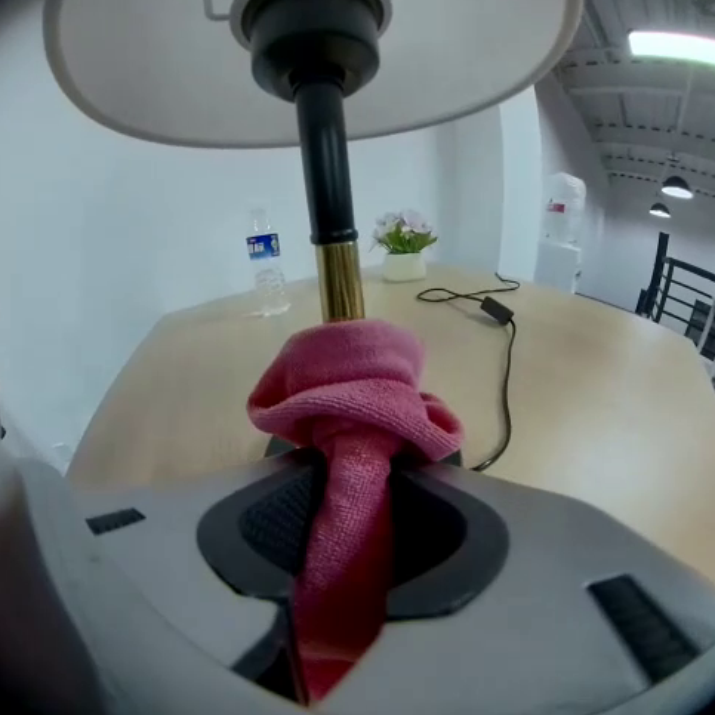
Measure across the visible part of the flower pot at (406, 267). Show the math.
True size ~ 12.1 cm
Edges: (384, 267), (425, 267)
Size in the image = 425 - 384 = 41 px
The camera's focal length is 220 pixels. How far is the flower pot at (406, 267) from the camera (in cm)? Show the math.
Depth = focal length * true size / size in the image = 220 * 12.1 / 41 = 64.9 cm
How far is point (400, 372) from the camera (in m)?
0.101
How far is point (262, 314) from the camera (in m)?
0.472
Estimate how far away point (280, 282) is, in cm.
43.6
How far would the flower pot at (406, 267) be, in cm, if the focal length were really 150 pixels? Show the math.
Depth = focal length * true size / size in the image = 150 * 12.1 / 41 = 44.3 cm
